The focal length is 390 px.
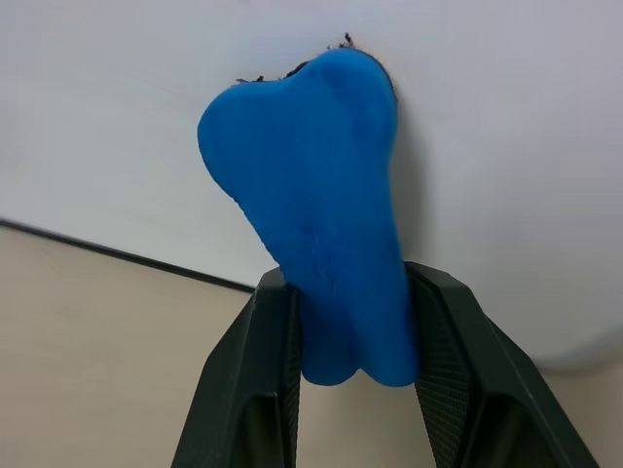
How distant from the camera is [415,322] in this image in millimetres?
80

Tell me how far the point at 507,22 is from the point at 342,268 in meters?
0.05

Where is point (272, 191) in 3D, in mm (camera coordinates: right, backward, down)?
(-7, -75, -8)

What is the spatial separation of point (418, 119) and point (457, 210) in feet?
0.09

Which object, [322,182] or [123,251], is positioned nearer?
[322,182]

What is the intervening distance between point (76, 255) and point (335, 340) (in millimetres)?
108

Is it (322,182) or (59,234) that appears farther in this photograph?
(59,234)

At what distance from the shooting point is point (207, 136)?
0.242 feet

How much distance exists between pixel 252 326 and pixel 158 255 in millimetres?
74

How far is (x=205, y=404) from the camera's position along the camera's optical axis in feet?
0.20

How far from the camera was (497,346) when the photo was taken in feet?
0.21

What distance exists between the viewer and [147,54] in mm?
84

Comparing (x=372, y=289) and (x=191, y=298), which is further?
(x=191, y=298)

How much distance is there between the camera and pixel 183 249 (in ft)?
0.41

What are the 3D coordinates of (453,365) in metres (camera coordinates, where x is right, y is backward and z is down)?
(0.025, -0.065, 0.022)

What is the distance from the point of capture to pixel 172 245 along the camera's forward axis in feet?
0.41

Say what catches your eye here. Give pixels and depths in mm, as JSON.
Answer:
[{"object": "eraser", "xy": [321, 234], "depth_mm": 75}]

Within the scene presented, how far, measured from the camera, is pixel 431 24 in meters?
0.07
